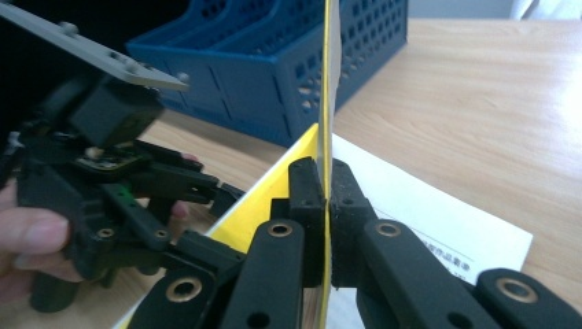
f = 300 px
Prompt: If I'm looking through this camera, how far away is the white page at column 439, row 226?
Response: 18.6 centimetres

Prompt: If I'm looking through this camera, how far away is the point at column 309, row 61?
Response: 25.8 centimetres

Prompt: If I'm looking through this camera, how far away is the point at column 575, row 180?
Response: 19.5 centimetres

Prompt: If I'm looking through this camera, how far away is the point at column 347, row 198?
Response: 8.1 centimetres

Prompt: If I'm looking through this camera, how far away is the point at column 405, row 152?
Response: 24.7 centimetres

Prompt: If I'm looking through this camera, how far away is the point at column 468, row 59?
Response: 34.0 centimetres

